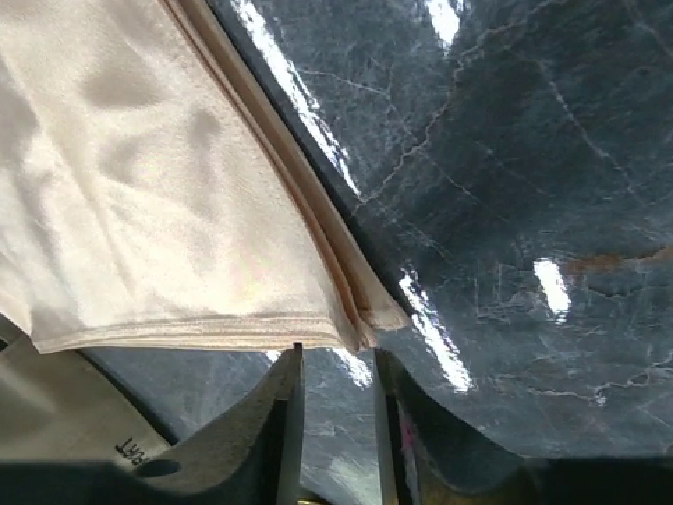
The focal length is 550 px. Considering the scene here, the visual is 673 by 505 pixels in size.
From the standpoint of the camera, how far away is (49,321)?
0.287 metres

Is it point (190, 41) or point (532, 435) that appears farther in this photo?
point (532, 435)

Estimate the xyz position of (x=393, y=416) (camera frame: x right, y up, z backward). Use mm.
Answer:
(11, -31, -102)

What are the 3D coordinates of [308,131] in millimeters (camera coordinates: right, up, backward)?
(-6, 27, -126)

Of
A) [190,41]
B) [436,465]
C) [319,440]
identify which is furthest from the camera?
[319,440]

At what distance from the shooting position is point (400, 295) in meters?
0.152

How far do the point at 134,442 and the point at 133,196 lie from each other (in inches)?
9.39

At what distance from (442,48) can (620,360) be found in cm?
8.7

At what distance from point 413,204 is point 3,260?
0.727 feet

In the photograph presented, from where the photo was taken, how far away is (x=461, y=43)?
96mm

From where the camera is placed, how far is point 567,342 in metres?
0.135

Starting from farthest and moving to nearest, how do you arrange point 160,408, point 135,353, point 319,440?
point 160,408 > point 135,353 > point 319,440

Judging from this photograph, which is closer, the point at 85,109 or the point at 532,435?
the point at 85,109

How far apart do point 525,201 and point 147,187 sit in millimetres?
109

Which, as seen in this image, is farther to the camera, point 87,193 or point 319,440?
point 319,440

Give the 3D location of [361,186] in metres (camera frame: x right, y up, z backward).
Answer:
(0.006, 0.016, -0.130)

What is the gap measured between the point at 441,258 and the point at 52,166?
0.427 ft

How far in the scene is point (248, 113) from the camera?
0.127m

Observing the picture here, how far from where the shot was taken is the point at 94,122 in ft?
0.500

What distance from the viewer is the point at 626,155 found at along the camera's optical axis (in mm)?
96

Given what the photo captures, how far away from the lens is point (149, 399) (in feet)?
1.103

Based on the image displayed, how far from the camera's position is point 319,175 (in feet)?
0.441

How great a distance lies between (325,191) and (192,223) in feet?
0.168
